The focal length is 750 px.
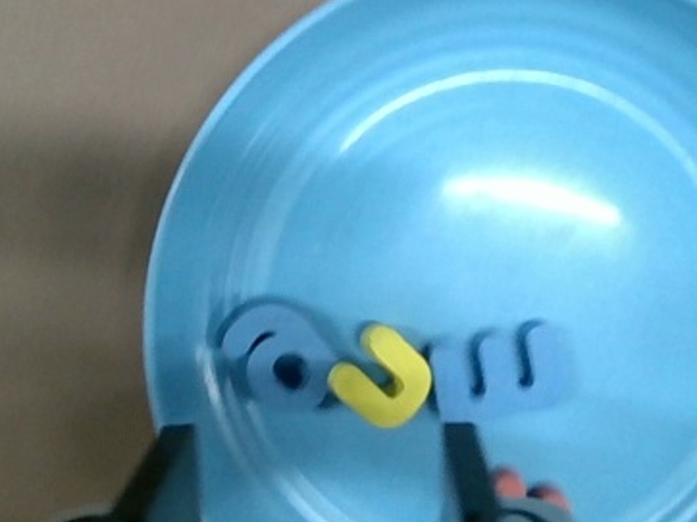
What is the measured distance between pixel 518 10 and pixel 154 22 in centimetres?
10.3

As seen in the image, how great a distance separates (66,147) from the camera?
0.213m

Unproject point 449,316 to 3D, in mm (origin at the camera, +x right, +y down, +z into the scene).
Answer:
(29, 15, 214)

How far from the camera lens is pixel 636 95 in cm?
20.5

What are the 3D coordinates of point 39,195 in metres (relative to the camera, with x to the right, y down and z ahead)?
(-0.089, -0.019, 0.215)

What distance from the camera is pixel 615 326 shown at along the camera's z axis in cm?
21.5

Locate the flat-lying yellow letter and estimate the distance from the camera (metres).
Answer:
(411, 388), 0.207 metres

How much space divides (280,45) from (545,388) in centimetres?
12.0

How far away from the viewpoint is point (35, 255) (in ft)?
0.710

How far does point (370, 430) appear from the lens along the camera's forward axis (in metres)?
0.217

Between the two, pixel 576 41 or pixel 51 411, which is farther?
pixel 51 411

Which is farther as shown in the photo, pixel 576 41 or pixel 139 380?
pixel 139 380

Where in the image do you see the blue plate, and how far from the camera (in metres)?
(671,104), 0.204 metres

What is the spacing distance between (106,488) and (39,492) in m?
0.019

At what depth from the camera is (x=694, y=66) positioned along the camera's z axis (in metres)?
0.198

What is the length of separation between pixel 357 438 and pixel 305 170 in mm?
77

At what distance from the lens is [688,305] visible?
0.214m

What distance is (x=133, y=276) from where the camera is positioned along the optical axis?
0.218m
